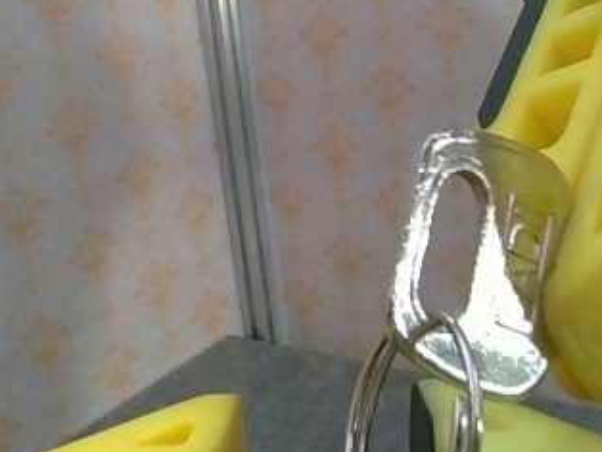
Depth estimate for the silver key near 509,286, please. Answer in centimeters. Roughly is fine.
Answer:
7
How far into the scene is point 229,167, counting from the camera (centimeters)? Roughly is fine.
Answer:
88
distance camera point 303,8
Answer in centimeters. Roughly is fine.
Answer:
79
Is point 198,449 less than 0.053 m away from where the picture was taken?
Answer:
no
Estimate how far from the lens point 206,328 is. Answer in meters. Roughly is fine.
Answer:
0.89
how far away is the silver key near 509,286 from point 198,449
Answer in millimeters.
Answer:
35
